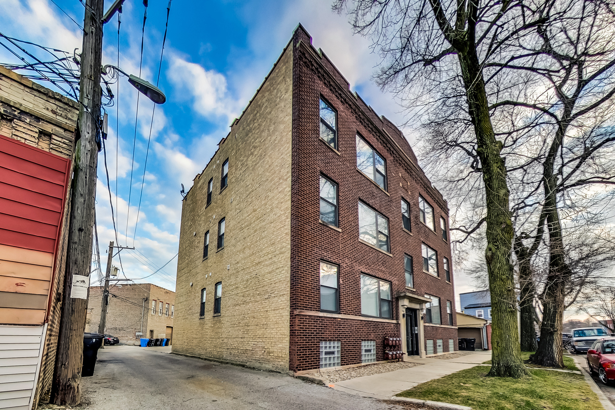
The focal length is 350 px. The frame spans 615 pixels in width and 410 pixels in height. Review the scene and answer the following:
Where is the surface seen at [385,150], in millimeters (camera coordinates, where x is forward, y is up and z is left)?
(18062, 2801, -3964)

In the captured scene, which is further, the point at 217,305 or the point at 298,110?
the point at 217,305

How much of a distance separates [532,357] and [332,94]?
13945 mm

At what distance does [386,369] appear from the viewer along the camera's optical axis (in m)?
11.8

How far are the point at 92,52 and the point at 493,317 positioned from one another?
39.3 ft

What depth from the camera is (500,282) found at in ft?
33.6

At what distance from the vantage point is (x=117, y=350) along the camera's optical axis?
26.2 m

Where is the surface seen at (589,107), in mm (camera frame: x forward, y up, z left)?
(10445, 2886, -8322)

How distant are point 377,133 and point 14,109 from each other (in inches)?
564

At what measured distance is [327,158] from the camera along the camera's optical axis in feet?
43.3

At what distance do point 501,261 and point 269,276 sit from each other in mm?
7223

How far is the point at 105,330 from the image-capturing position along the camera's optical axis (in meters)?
44.2

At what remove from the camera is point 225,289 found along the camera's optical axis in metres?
15.5

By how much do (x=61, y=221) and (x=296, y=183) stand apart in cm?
678

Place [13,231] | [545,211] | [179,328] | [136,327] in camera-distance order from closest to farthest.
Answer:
[13,231] → [545,211] → [179,328] → [136,327]

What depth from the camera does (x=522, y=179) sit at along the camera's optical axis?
13289 millimetres

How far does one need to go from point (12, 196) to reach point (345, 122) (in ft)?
38.9

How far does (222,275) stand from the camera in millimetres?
16141

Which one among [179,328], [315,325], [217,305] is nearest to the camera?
[315,325]

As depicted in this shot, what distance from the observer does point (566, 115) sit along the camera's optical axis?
11.3m

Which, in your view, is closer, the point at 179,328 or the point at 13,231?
the point at 13,231

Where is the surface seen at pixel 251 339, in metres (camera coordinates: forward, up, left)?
(12.42, -4.71, 1.98)
